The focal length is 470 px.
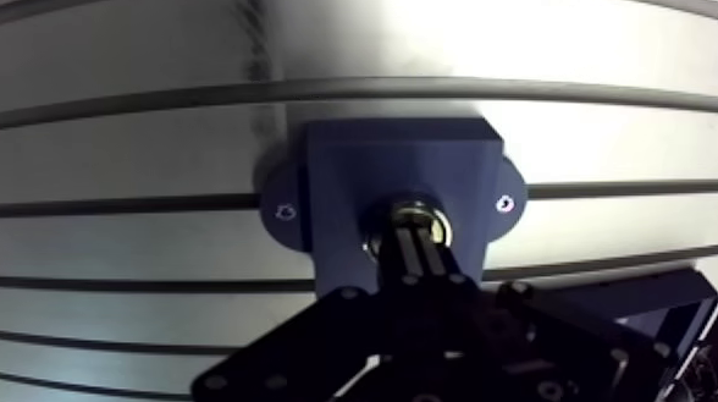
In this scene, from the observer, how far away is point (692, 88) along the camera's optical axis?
0.189 meters

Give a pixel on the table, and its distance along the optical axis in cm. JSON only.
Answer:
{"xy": [106, 126], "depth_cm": 18.0}

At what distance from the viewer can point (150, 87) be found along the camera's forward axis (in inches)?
6.82

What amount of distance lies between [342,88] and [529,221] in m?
0.112

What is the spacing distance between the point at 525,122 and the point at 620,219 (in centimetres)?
8.8

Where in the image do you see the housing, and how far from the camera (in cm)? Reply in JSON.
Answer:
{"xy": [399, 163], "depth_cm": 17.3}

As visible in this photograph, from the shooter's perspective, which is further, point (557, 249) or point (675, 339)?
point (675, 339)

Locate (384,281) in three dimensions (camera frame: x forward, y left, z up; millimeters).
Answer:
(151, -8, -26)

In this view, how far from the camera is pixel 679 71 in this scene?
18.4 centimetres

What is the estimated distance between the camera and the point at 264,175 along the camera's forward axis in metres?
0.198

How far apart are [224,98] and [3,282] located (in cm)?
19.1

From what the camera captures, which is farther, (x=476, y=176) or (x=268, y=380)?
(x=476, y=176)

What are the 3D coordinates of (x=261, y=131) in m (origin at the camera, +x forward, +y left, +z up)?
(0.188, 0.040, 0.029)

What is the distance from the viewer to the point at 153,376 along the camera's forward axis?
26.4 cm

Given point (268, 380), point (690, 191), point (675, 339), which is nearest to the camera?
point (268, 380)

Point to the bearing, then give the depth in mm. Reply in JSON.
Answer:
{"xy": [397, 211], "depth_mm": 176}

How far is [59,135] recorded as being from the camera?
17.9cm

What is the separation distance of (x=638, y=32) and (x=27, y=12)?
27.0 centimetres

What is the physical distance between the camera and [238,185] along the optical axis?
200 mm

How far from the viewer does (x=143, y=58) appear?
167 mm

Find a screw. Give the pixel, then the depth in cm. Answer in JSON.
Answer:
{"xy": [285, 209], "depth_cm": 19.7}
